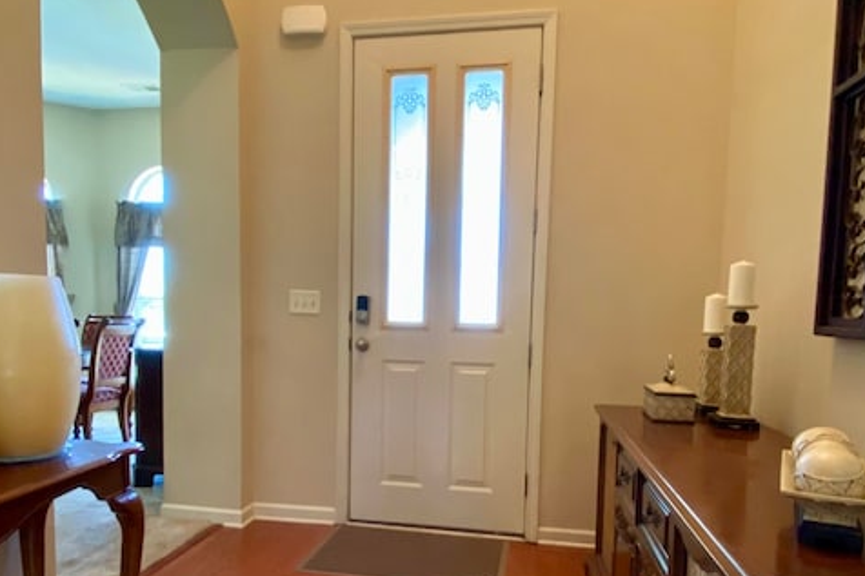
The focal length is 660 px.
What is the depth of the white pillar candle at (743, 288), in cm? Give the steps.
Edges: (741, 260), (741, 310)
Actual size ≈ 14.9 cm
Size in the image = 310 - 260 = 50 px
Distance from the camera = focal length · actual size / size in the image = 660 · 14.9 / 50 = 196.7 cm
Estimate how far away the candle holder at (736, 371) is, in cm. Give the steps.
Edges: (733, 309), (733, 430)
Actual size ≈ 36.5 cm
Size in the image = 430 - 309 = 121 px
Distance from the camera = focal length · actual size / size in the image = 660 · 36.5 / 121 = 199.1 cm
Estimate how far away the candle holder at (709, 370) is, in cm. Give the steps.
Edges: (713, 335), (708, 415)
Actual size ≈ 25.5 cm
Size in the image = √((713 - 708)² + (415 - 335)²) = 80 px
Distance from the camera = focal length · actual size / size in the image = 660 · 25.5 / 80 = 210.4 cm
